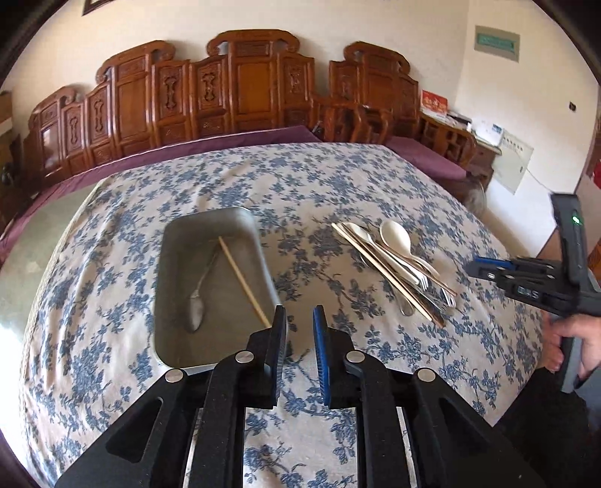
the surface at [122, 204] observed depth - 395 millimeters.
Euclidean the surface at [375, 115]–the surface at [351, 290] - 877 millimeters.
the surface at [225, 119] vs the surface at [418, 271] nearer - The surface at [418, 271].
